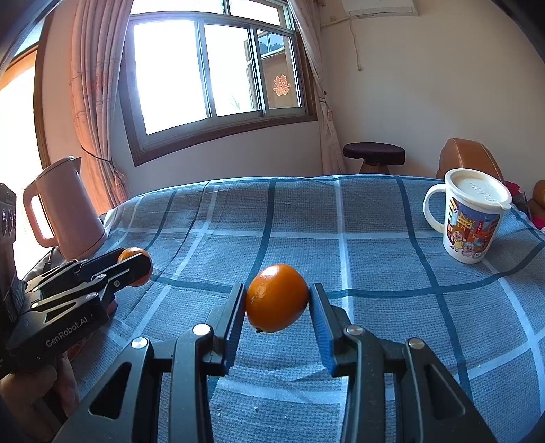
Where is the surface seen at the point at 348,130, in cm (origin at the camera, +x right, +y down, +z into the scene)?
(85.8, -105.4, 216.2)

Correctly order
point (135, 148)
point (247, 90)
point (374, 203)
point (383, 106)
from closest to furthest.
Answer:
point (374, 203)
point (135, 148)
point (247, 90)
point (383, 106)

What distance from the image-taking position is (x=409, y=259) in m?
0.216

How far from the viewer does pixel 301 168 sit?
2080 millimetres

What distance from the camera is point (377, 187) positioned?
291mm

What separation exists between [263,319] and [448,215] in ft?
0.806

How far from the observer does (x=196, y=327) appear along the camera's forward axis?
0.075 meters

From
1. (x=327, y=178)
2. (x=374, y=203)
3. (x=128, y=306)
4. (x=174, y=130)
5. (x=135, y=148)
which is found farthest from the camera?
(x=174, y=130)

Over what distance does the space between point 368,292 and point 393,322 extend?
0.043 m

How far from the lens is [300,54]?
67.25 inches

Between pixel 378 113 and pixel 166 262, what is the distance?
2362 mm

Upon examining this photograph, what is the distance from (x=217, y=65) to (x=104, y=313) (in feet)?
5.684

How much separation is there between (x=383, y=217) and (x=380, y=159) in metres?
1.645

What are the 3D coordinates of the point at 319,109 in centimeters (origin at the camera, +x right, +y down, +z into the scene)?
(49.3, -121.6, 202.8)

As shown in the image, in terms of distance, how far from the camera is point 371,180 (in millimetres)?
298

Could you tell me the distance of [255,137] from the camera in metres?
1.583

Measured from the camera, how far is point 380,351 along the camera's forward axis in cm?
5.9

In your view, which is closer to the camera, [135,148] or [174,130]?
[135,148]

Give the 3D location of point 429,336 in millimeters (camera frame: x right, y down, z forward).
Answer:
(135, 96, 126)

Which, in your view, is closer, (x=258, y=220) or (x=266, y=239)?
(x=266, y=239)

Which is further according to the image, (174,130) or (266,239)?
(174,130)

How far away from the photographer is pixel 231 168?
148.8cm

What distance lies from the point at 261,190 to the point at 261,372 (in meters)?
0.267
